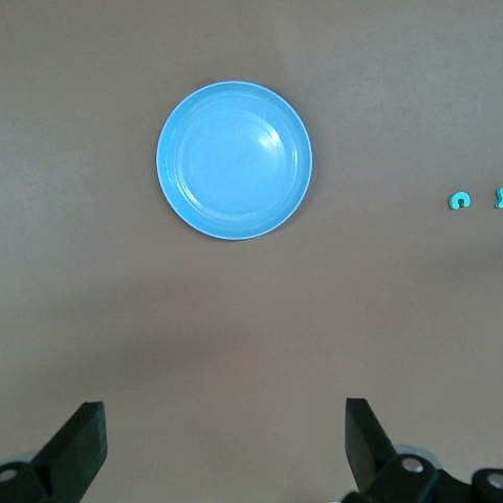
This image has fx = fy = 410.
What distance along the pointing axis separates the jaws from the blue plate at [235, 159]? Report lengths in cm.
About 38.6 cm
